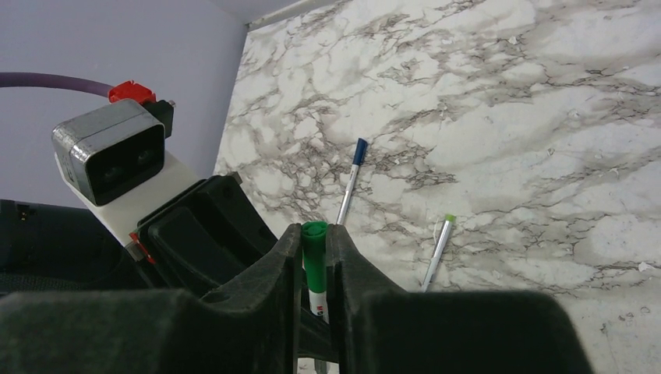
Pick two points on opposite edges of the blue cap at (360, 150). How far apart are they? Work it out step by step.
Real size ≈ 4.0 cm
Edge pixels: (357, 164), (363, 138)
Size in the image = √((363 - 357)² + (164 - 138)²) = 27 px
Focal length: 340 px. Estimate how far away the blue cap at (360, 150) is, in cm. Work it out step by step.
Depth = focal length × real size / size in the image = 340 × 4.0 / 27 = 50.4 cm
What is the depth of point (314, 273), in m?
0.150
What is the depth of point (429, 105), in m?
0.464
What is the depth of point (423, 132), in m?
0.460
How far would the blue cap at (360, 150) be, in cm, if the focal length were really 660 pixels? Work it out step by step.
Depth = focal length × real size / size in the image = 660 × 4.0 / 27 = 97.8 cm
